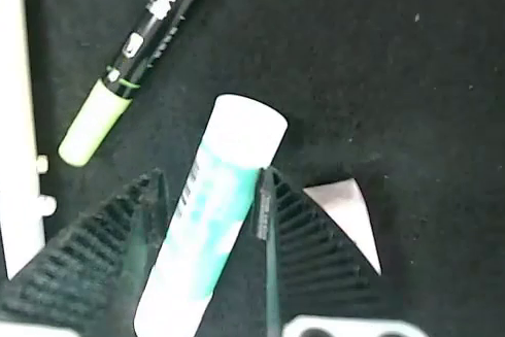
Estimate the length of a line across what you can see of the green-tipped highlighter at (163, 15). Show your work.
Physical span ≈ 1.0 cm
Edges: (146, 3), (178, 26)
Apparent span = sqrt((178 - 146)^2 + (26 - 3)^2) = 39 px
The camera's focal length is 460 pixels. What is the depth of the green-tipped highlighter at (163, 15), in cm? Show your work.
Depth = focal length * physical span / apparent span = 460 * 1.0 / 39 = 11.8 cm
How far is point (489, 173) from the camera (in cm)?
13.8
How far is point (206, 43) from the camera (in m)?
0.129
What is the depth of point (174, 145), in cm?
14.1
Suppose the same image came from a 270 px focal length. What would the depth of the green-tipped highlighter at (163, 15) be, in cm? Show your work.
Depth = focal length * physical span / apparent span = 270 * 1.0 / 39 = 6.9 cm
